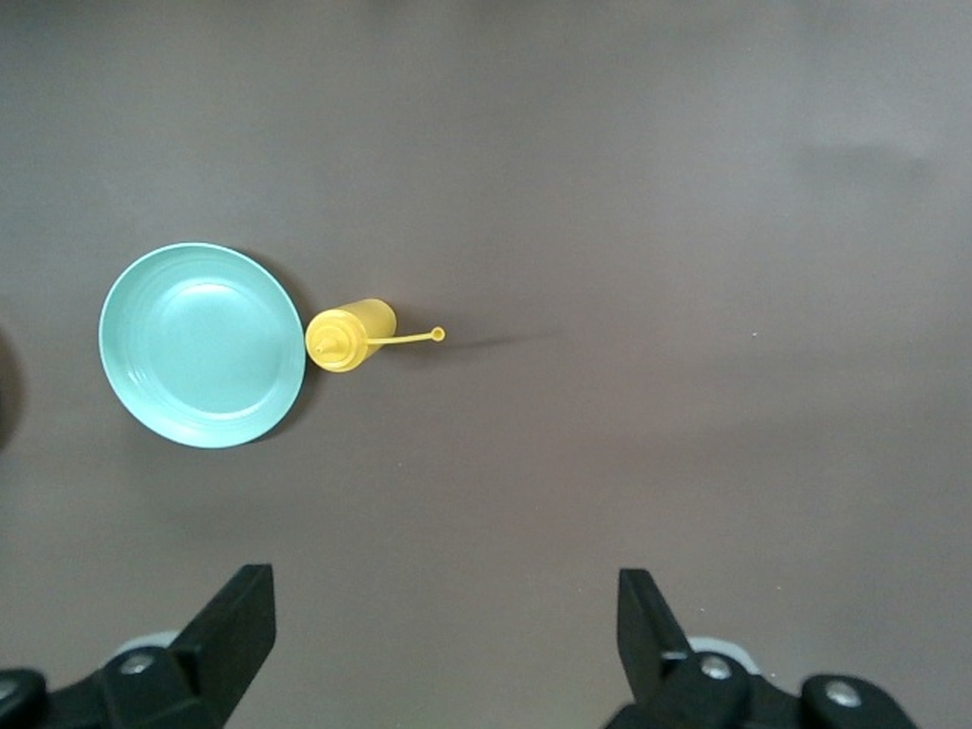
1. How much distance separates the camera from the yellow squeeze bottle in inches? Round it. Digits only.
17
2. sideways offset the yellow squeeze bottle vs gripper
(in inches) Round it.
4 left
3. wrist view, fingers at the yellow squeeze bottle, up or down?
up
